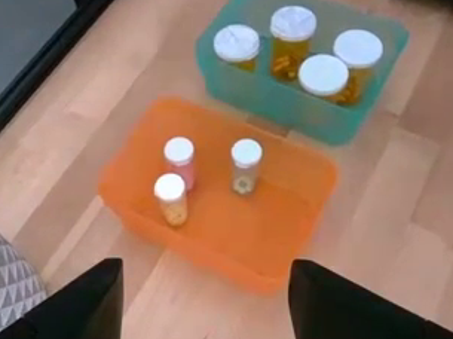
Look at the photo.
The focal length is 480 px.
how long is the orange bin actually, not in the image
0.196 m
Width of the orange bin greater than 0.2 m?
no
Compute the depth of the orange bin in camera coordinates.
0.463 m
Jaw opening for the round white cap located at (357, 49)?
0.046 m
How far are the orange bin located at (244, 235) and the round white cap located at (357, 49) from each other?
0.212 m
